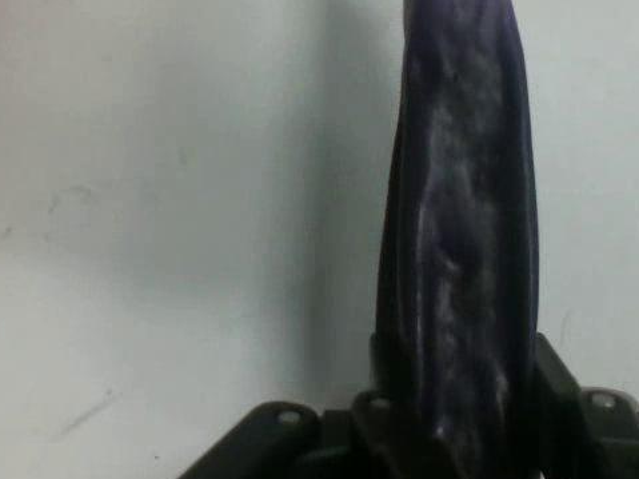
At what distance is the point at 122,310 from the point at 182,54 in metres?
0.084

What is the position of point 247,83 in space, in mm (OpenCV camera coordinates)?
(-23, -50, 259)

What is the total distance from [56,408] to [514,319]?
152 mm

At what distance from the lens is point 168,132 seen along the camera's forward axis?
257 millimetres

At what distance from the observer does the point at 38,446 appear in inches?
9.81

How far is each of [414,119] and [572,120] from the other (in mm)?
114

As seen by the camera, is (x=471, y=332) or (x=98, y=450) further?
(x=98, y=450)

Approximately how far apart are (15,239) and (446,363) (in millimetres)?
153

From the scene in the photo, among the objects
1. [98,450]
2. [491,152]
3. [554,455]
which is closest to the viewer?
[554,455]

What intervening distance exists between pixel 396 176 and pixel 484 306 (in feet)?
0.110

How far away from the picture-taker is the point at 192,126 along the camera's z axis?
0.257m

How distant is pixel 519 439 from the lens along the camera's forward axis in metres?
0.159

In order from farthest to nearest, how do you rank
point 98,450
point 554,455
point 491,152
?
point 98,450 > point 491,152 > point 554,455

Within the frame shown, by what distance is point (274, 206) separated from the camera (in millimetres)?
257

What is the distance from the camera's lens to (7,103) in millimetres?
255

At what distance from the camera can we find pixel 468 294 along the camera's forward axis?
16.5 centimetres

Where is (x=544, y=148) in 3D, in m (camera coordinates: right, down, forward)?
(0.074, -0.030, 0.264)

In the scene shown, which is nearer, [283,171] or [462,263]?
[462,263]

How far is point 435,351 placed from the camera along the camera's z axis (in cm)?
16.1

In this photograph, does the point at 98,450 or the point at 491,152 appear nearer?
the point at 491,152

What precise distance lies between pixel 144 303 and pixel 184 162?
0.046 metres

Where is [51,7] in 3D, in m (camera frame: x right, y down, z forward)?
(-0.085, -0.074, 0.257)

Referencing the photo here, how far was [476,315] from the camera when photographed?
164 mm
